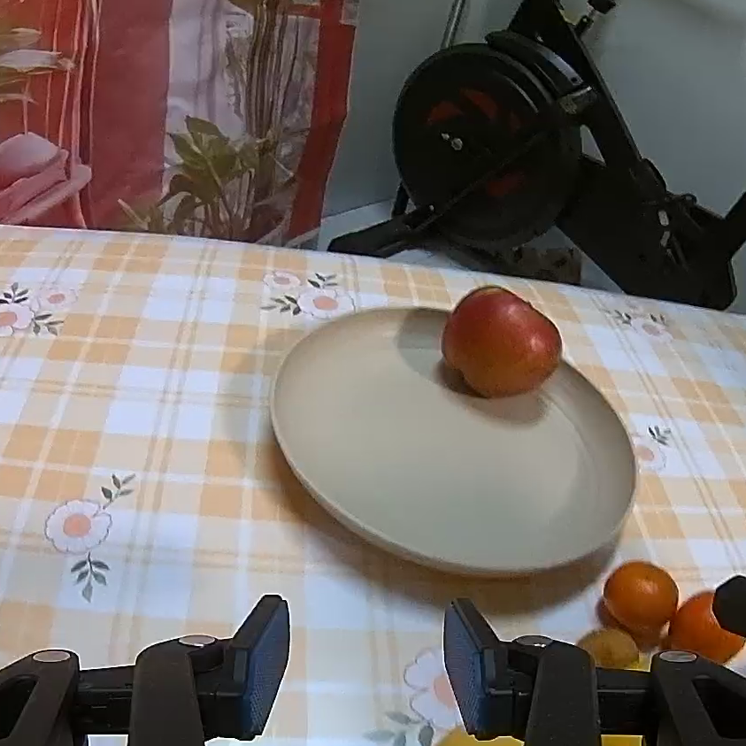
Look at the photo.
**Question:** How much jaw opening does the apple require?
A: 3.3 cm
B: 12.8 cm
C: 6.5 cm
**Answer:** C: 6.5 cm

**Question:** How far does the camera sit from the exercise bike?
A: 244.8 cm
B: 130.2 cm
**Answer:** B: 130.2 cm

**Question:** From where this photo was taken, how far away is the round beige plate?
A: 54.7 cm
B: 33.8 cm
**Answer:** B: 33.8 cm

